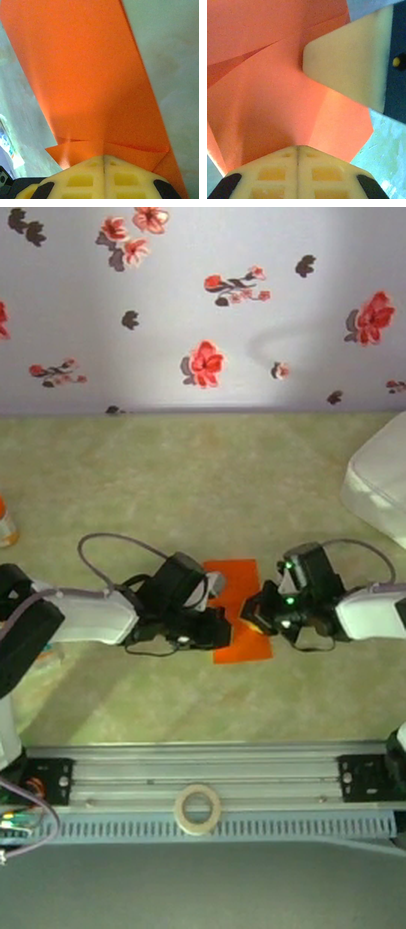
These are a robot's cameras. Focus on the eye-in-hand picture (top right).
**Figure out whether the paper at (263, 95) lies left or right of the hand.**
The lateral correction needed for the paper at (263, 95) is to the left.

